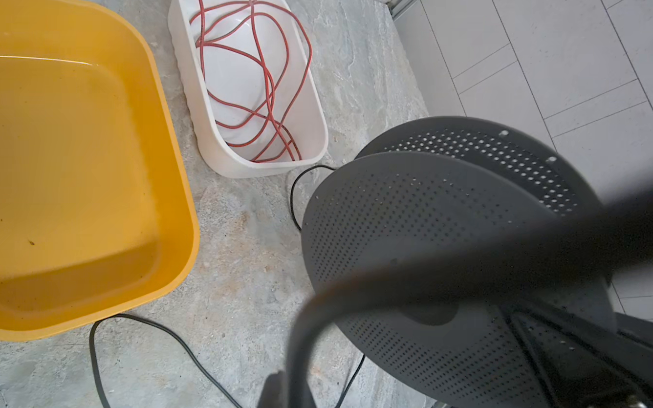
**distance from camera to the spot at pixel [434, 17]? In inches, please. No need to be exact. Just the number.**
32

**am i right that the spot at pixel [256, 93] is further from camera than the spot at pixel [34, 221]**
yes

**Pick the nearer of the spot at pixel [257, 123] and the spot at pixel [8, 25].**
spot at pixel [8, 25]

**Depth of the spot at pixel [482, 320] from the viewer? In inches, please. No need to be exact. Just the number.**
8

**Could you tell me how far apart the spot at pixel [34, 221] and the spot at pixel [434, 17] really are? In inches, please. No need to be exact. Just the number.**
34

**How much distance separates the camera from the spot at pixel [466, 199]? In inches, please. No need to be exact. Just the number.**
8

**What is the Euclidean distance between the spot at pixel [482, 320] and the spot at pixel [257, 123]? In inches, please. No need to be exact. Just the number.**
13

